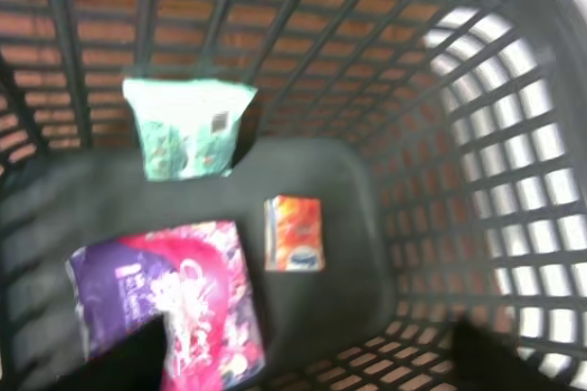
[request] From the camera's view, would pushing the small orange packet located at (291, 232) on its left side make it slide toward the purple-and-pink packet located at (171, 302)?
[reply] no
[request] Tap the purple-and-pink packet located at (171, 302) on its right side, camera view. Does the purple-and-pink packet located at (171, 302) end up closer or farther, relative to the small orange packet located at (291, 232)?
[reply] farther
